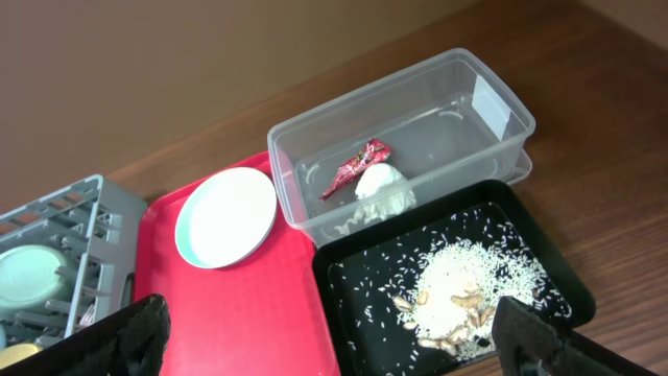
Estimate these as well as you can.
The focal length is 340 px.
[request] Measure the sideways offset of the black tray at (374, 348) from the jaws. In centimeters, please. Use signs: + is left.
[reply] -5.0
[request] I need to point straight at the red tray at (248, 325). How much left/right, how much up/down, in centimeters? Use signs: + is left and down.
[reply] (11.3, 29.0)
[request] How far forward along the gripper's pointing direction does the red tray at (248, 325) sit relative to the gripper's fingertips, in centimeters?
[reply] 26.7
[request] Does the TCP fall short of the black tray at (374, 348) after 10 centimetres along its heading?
[reply] yes
